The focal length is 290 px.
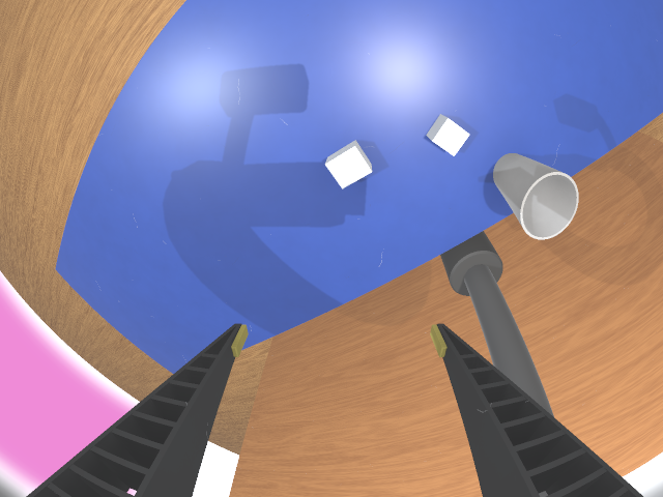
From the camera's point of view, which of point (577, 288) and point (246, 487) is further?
point (246, 487)

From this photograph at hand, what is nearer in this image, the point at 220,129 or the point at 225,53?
the point at 225,53

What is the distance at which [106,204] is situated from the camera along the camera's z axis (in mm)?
414

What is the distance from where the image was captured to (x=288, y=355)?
1038 millimetres

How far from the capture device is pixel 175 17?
9.58 inches

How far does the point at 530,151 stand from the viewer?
0.303m

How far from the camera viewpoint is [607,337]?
1.157 ft

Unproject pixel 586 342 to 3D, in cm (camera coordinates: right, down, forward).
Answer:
(49.9, 18.3, 38.4)

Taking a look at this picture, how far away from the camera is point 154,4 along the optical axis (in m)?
0.704

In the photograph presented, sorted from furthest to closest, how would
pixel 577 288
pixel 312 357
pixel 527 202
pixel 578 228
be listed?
pixel 312 357
pixel 578 228
pixel 577 288
pixel 527 202

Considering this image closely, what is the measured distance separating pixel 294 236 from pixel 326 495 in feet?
1.983

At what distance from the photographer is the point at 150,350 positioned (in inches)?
26.86

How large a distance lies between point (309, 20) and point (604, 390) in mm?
717

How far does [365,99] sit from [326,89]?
0.046 m

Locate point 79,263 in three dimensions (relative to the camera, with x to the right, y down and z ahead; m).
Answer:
(-0.625, 0.037, 0.519)

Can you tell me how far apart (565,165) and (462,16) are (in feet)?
0.806

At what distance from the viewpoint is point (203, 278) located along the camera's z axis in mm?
484
